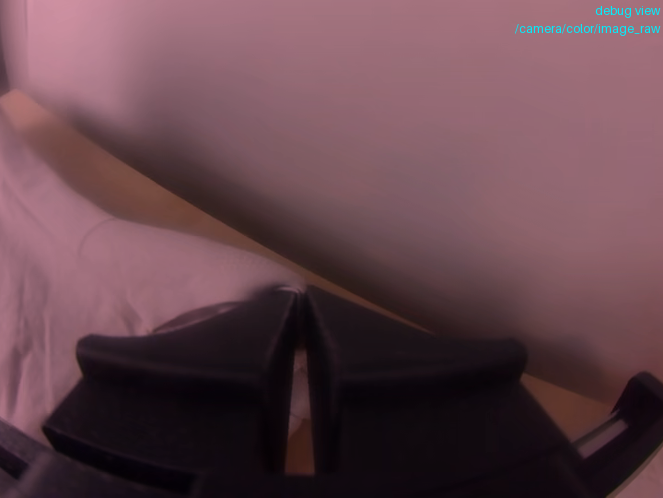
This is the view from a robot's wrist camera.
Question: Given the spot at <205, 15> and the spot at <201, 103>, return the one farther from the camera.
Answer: the spot at <201, 103>

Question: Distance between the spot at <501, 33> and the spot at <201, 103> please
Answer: 328mm

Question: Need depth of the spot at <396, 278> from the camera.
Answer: 370mm

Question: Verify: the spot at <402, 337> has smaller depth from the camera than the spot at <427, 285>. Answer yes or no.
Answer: yes

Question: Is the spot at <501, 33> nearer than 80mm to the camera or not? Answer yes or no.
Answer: no

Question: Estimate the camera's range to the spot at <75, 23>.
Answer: 317mm

